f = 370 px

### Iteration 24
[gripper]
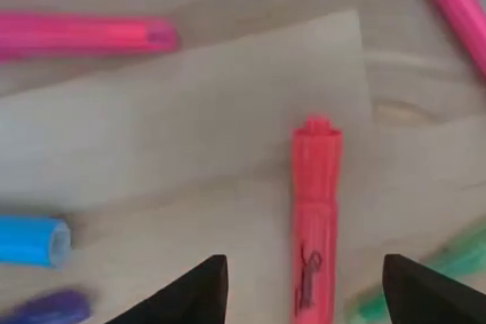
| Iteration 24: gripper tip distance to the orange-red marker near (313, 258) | 33 millimetres. |

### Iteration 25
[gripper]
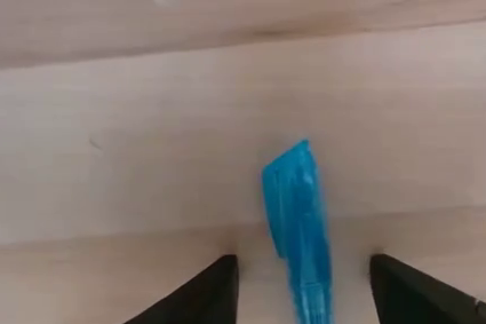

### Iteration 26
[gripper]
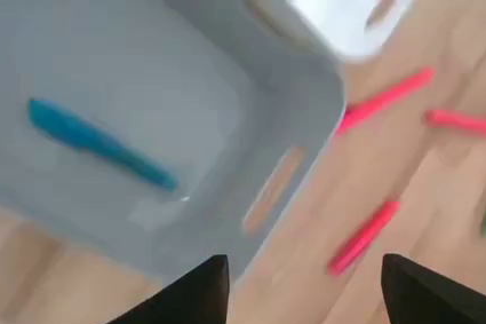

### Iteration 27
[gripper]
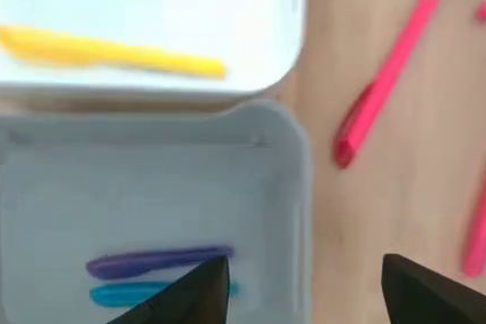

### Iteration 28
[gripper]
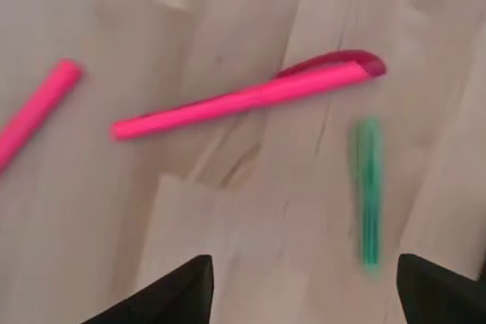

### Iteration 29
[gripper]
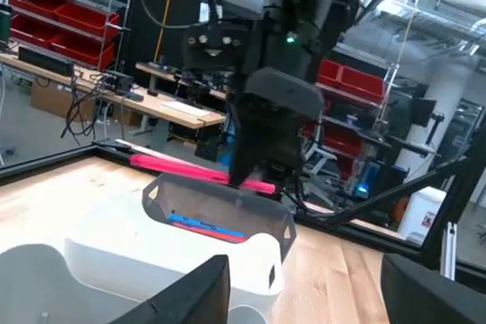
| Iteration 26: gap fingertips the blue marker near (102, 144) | 165 millimetres. |
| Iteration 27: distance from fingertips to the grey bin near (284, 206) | 123 millimetres. |
